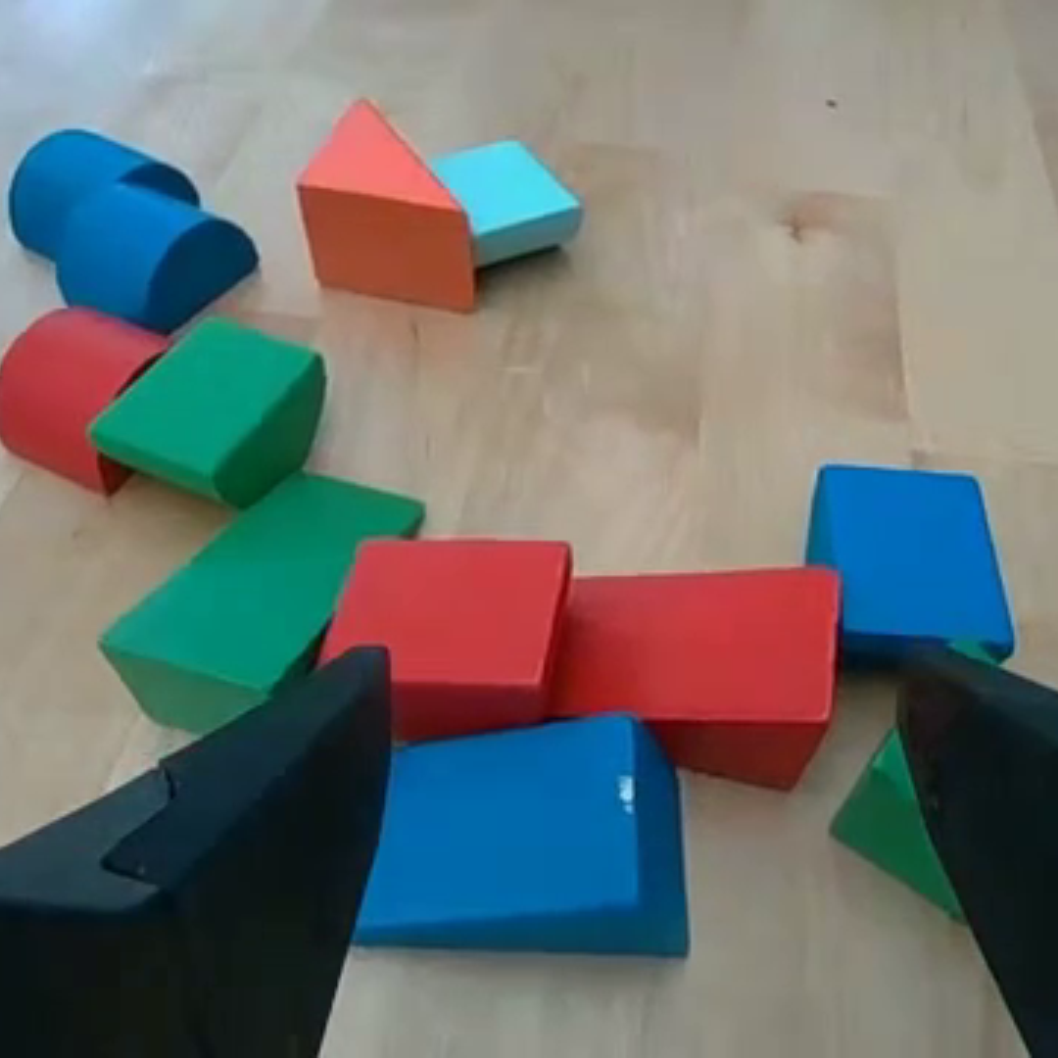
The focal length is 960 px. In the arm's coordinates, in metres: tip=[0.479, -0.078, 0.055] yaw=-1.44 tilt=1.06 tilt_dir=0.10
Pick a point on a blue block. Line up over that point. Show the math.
Blue block: pixel (527, 862)
Where the gripper would land: (611, 819)
Error right in the image: about -0.012 m
Error up in the image: about -0.004 m
Image right, in the arm's axes = (cos(yaw), sin(yaw)) = (cos(-1.44), sin(-1.44)) = (0.130, -0.991)
Image up, in the arm's axes = (-sin(yaw), cos(yaw)) = (0.991, 0.130)
Move = error right * image right + error up * image up = -0.012 * (0.130, -0.991) + (-0.004) * (0.991, 0.130) = (-0.006, 0.011) m
Target = tip + move = (0.479, -0.078) + (-0.006, 0.011) = (0.473, -0.067) m
Distance to move = sqrt((-0.006)^2 + 0.011^2) = 0.013 m
Lined up before the move (within 0.02 m)? 0.013 < 0.02, so yes
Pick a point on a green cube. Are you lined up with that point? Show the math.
Green cube: pixel (221, 633)
Where the gripper would land: (611, 819)
Error right in the image: about -0.060 m
Error up in the image: about 0.031 m
Image right, in the arm's axes = (cos(yaw), sin(yaw)) = (cos(-1.44), sin(-1.44)) = (0.130, -0.991)
Image up, in the arm's axes = (-sin(yaw), cos(yaw)) = (0.991, 0.130)
Move = error right * image right + error up * image up = -0.060 * (0.130, -0.991) + 0.031 * (0.991, 0.130) = (0.023, 0.063) m
Target = tip + move = (0.479, -0.078) + (0.023, 0.063) = (0.502, -0.015) m
Distance to move = sqrt(0.023^2 + 0.063^2) = 0.067 m
Lined up (within 0.02 m)? 0.067 >= 0.02, so no
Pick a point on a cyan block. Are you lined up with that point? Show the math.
Cyan block: pixel (521, 204)
Where the gripper would land: (611, 819)
Error right in the image: about -0.016 m
Error up in the image: about 0.156 m
Image right, in the arm's axes = (cos(yaw), sin(yaw)) = (cos(-1.44), sin(-1.44)) = (0.130, -0.991)
Image up, in the arm's axes = (-sin(yaw), cos(yaw)) = (0.991, 0.130)
Move = error right * image right + error up * image up = -0.016 * (0.130, -0.991) + 0.156 * (0.991, 0.130) = (0.153, 0.036) m
Target = tip + move = (0.479, -0.078) + (0.153, 0.036) = (0.632, -0.042) m
Distance to move = sqrt(0.153^2 + 0.036^2) = 0.157 m
Lined up (within 0.02 m)? 0.157 >= 0.02, so no
